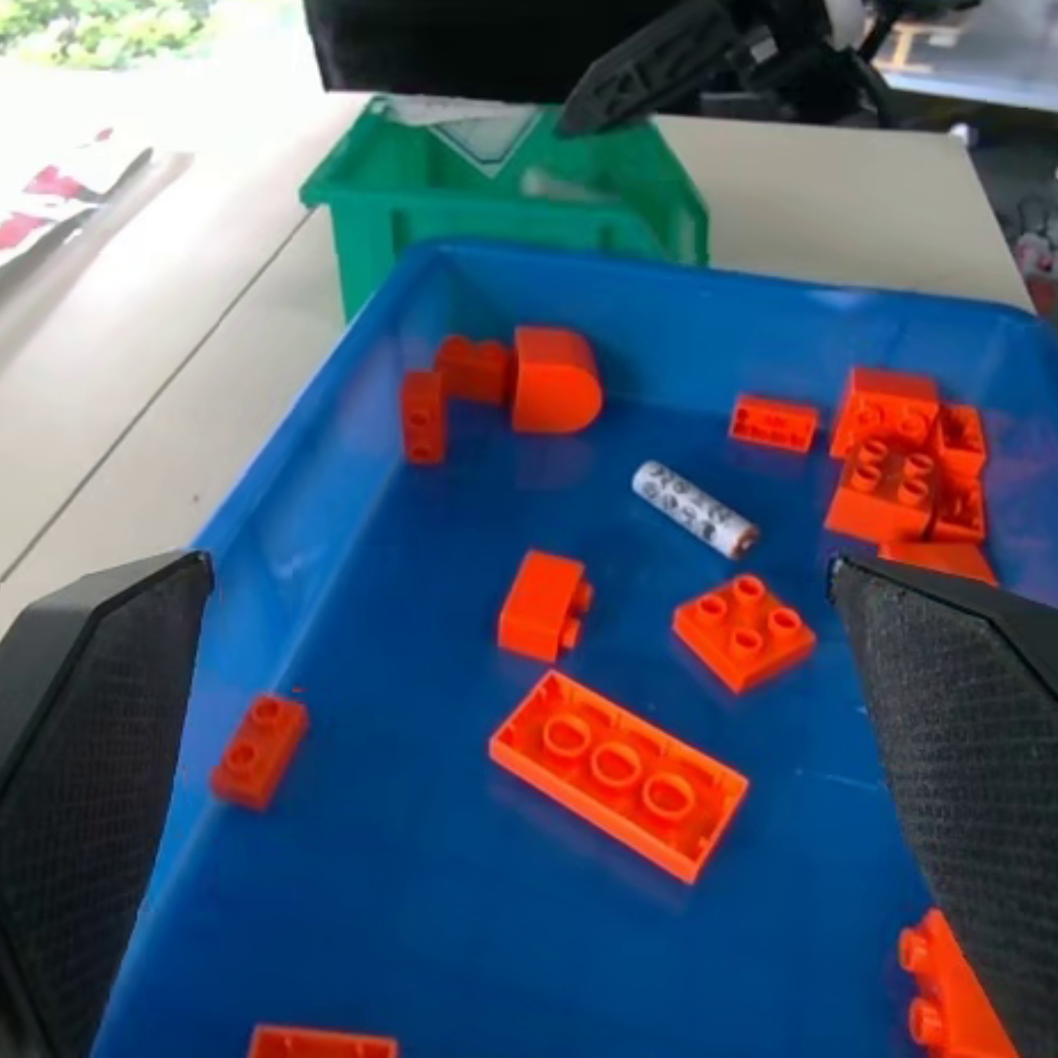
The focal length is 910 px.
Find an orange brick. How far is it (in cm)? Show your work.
Pixel: (604, 762)
Edges: (516, 710), (720, 833)
Size in the image = √((720 - 516)² + (833 - 710)²) = 238 px
Physical size ≈ 5.8 cm
Distance from the camera = focal length · physical size / size in the image = 910 · 5.8 / 238 = 22.2 cm
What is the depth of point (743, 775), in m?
0.235
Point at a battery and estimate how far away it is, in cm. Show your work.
Pixel: (659, 485)
Edges: (636, 471), (748, 546)
Size in the image = √((748 - 636)² + (546 - 471)²) = 135 px
Physical size ≈ 4.5 cm
Distance from the camera = focal length · physical size / size in the image = 910 · 4.5 / 135 = 30.3 cm
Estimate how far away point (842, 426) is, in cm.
32.4
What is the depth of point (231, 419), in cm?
36.5
